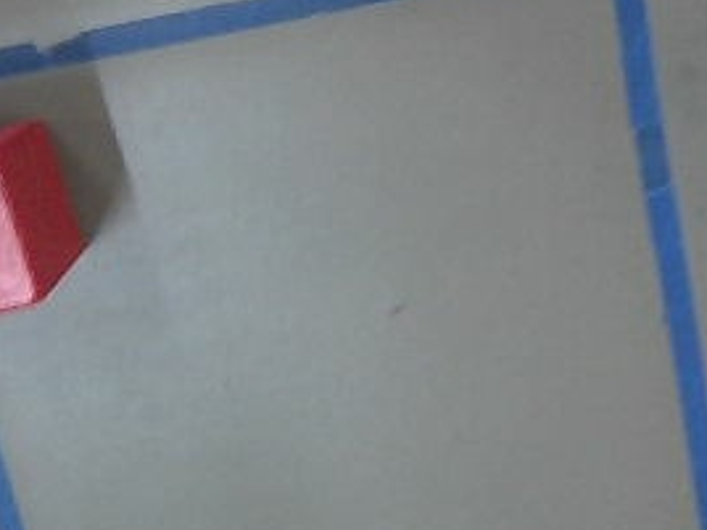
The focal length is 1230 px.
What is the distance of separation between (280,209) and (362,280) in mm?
37

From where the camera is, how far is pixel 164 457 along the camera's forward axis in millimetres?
441

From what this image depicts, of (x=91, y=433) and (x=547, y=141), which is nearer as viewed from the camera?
(x=547, y=141)

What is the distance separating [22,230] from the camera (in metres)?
0.368

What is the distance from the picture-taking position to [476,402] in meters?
0.427

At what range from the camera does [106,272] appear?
1.380ft

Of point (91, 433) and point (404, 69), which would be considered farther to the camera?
point (91, 433)

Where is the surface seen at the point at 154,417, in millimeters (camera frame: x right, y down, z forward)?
(-69, 53, 436)

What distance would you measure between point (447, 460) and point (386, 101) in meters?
0.129

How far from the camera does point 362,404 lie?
1.410ft

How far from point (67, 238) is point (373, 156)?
103 mm

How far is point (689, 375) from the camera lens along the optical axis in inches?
16.49

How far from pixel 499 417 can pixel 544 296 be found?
0.047 m

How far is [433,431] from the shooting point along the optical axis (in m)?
0.431

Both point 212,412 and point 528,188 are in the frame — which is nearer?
point 528,188

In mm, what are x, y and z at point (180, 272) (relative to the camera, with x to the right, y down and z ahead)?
(-58, 2, 419)

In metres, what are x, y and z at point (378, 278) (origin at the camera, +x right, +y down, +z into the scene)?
(0.008, 0.004, 0.415)

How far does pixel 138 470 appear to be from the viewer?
0.443 m

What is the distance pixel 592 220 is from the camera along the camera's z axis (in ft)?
1.323

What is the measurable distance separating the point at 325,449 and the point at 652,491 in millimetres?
114

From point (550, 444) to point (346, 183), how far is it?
116mm
